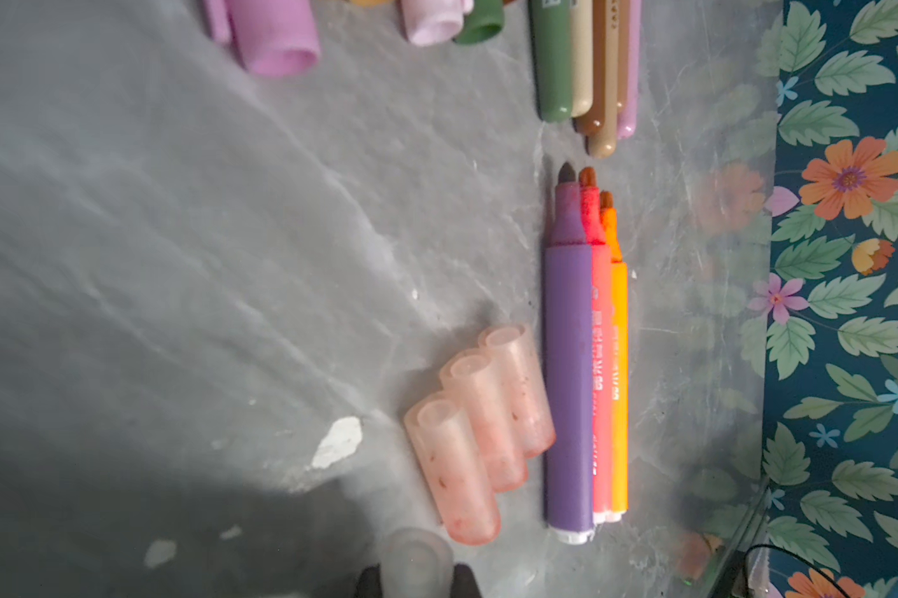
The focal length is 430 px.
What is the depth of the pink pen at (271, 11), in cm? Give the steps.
Actual size ≈ 1.7 cm
Opposite edges: (208, 26), (309, 3)
Apparent size = √((309 − 208)² + (26 − 3)²) = 104 px
Depth = focal length × actual size ÷ apparent size = 430 × 1.7 ÷ 104 = 7.0 cm
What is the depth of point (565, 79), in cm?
13.8
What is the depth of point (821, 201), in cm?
53.4
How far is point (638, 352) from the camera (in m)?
0.22
